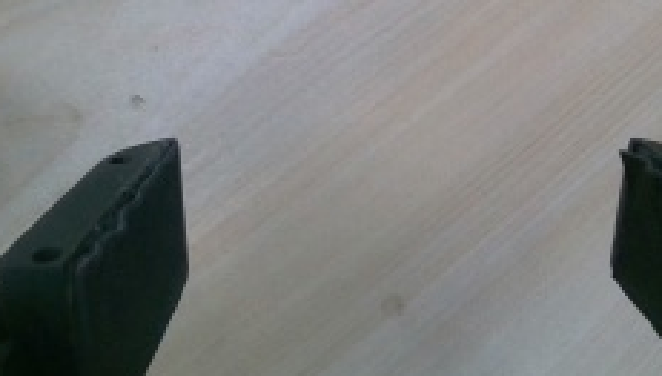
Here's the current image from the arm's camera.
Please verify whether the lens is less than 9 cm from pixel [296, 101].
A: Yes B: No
B
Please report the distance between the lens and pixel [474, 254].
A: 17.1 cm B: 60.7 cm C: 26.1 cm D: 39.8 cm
A
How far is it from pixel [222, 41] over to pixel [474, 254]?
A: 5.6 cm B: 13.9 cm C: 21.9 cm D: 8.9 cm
D
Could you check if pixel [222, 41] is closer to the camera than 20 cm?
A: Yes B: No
A
